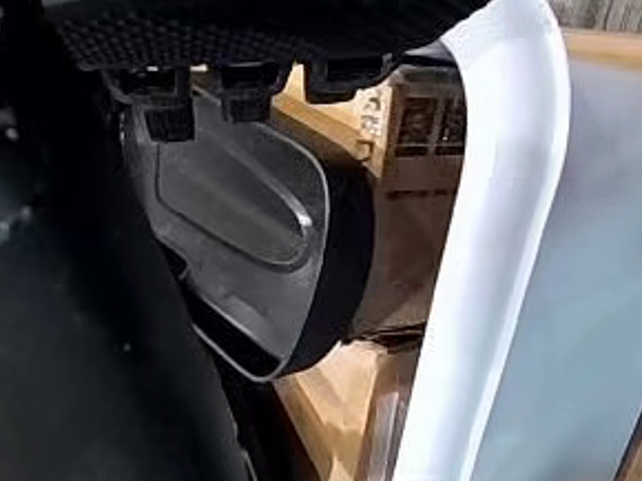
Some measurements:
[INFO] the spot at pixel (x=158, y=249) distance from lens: 6.6 cm
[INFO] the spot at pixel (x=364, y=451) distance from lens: 43.6 cm
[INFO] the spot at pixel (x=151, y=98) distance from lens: 12.0 cm
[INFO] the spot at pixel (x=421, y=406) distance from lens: 28.7 cm
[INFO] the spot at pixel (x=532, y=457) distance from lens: 38.7 cm
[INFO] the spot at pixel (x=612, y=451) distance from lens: 50.1 cm
